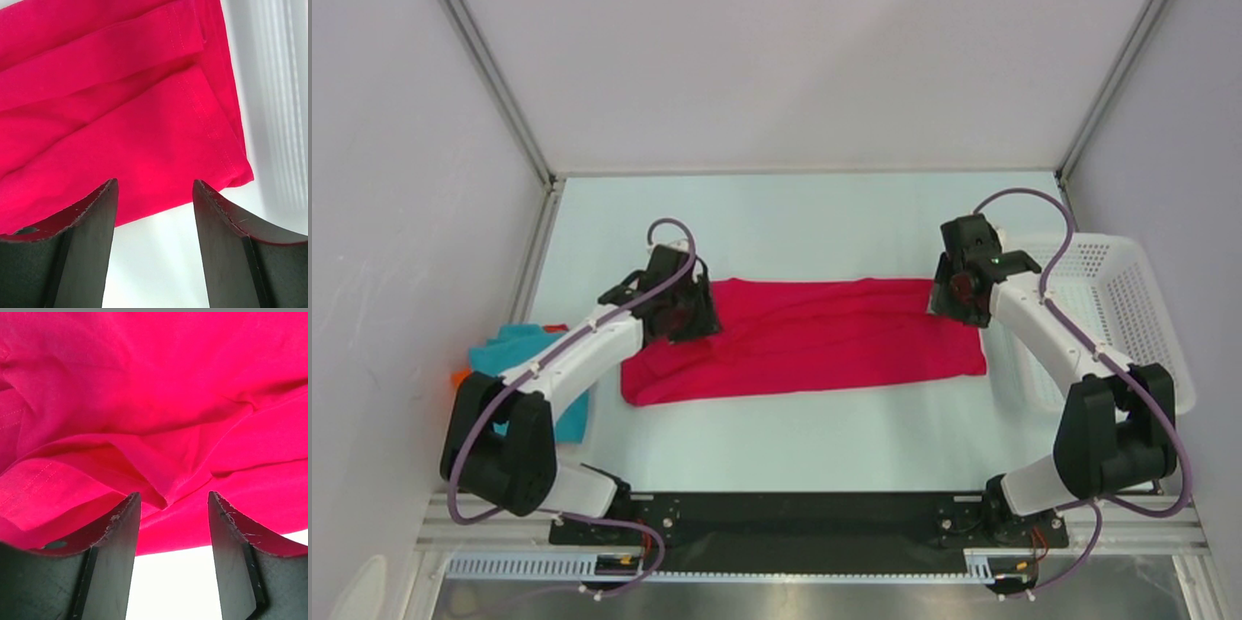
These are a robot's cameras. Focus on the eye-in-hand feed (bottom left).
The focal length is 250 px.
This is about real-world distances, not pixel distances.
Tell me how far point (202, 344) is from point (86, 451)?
122 millimetres

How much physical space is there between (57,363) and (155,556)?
19.1cm

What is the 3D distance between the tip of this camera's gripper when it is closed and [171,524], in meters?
0.10

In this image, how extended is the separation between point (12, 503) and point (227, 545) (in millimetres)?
157

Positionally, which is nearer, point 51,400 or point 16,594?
point 16,594

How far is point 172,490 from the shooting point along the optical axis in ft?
0.54

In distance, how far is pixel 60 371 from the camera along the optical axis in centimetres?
18.0

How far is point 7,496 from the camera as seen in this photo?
7.19 inches

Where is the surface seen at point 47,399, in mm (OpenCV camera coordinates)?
(-75, -47, 184)

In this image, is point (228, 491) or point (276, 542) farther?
point (228, 491)

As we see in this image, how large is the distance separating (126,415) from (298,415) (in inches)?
6.47

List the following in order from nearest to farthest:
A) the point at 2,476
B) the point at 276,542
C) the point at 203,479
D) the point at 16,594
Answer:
the point at 16,594, the point at 276,542, the point at 2,476, the point at 203,479

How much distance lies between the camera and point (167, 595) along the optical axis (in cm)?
27.2

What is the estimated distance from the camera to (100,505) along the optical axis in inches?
8.47

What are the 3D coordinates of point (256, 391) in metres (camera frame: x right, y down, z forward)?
(0.090, -0.066, 0.214)

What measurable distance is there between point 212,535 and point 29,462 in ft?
0.43

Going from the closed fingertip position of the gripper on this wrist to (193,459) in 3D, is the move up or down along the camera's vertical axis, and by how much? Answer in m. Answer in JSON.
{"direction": "up", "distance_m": 0.024}

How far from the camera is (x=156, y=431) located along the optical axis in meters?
0.21

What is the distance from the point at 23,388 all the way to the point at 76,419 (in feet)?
0.12

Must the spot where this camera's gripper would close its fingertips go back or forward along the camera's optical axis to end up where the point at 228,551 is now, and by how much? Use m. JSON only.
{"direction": "back", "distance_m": 0.057}

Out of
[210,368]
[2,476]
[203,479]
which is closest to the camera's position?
[2,476]

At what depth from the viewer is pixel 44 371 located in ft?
0.59

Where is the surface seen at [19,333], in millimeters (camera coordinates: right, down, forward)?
(-83, -82, 163)

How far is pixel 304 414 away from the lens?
0.23 metres

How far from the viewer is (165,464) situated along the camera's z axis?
17.4 cm

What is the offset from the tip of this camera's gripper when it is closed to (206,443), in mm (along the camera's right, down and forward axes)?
(31, -38, 53)

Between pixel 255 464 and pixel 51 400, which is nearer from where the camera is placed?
pixel 51 400
